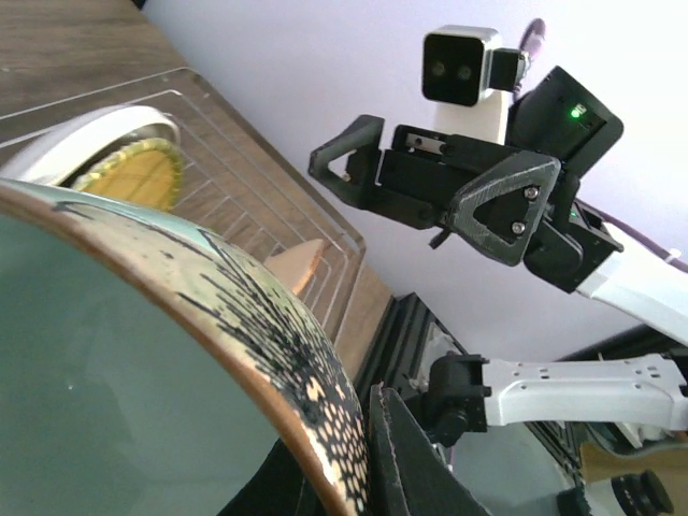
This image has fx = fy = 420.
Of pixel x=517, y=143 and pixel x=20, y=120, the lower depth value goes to pixel x=517, y=143.
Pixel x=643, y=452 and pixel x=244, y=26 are 1.74 meters apart.
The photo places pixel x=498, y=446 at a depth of 0.75 meters.
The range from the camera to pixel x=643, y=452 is 1.42 meters.
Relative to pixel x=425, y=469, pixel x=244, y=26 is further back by 0.65 meters.
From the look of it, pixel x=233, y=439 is 0.12 meters from the camera.
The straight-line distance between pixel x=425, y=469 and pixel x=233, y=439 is 0.08 meters.
